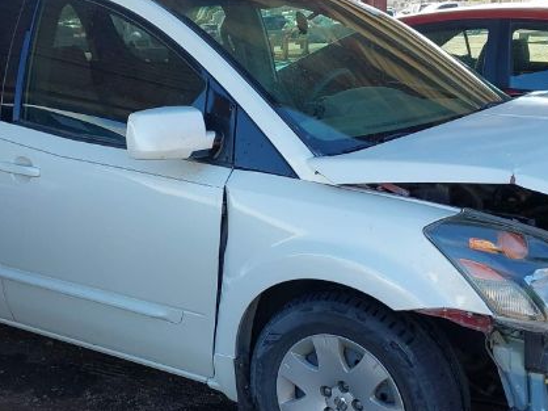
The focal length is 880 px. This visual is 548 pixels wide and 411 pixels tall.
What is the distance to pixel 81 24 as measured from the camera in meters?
3.51

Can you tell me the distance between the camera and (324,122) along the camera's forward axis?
10.4 ft

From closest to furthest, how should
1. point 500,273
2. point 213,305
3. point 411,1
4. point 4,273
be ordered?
1. point 500,273
2. point 213,305
3. point 4,273
4. point 411,1

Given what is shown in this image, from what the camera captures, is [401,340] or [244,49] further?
[244,49]

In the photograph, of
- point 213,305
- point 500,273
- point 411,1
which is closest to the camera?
point 500,273

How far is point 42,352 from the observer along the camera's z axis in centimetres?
434

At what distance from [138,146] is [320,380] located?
98cm

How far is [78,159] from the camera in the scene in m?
3.35

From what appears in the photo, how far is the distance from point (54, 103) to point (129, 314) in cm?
91

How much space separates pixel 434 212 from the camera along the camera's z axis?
2.75 m

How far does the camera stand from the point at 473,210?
113 inches

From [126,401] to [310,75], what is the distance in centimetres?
162

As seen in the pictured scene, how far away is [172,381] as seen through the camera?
402 centimetres

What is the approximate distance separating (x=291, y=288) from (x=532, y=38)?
3.23 meters

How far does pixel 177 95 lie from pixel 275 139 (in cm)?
46

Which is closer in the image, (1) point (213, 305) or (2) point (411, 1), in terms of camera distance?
(1) point (213, 305)

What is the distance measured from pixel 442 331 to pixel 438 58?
5.40 feet

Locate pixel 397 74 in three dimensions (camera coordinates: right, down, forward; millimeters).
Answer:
(521, -554, 3723)

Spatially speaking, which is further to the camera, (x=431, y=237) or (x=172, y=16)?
(x=172, y=16)

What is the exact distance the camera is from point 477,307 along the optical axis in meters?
2.60

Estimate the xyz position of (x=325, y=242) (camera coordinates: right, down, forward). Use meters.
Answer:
(0.16, 0.12, 2.82)

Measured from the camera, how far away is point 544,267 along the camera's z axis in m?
2.64

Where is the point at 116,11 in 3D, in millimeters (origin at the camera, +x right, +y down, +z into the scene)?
(-622, -763, 3414)
